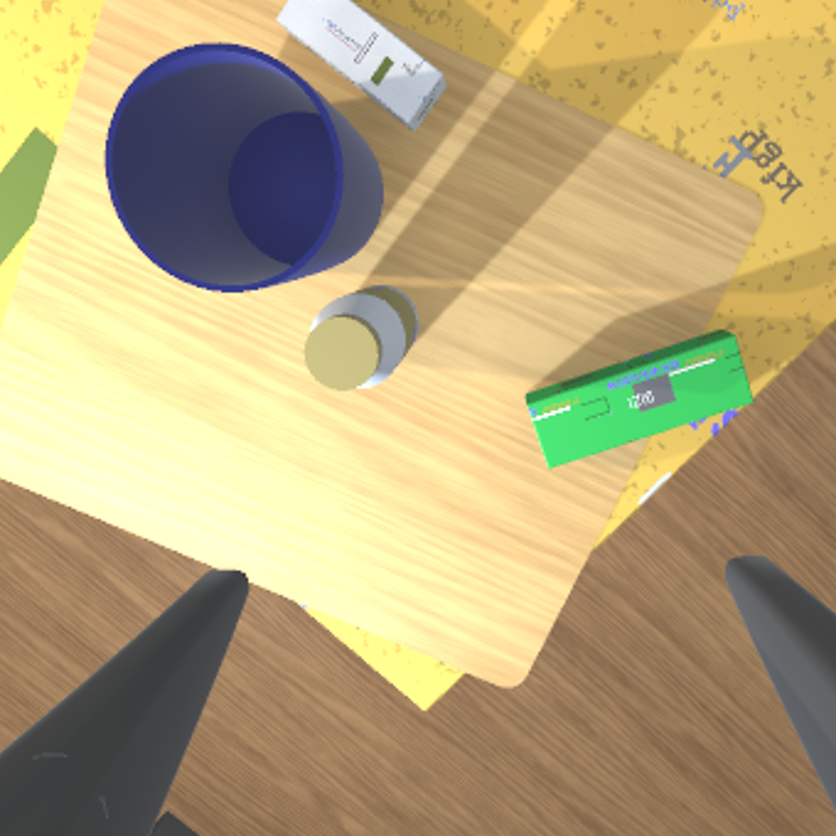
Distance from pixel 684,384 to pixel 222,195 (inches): 10.1
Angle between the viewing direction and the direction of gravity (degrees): 14
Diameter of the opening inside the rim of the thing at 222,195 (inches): 3.3
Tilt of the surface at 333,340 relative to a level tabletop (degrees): 0
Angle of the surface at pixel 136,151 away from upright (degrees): 0
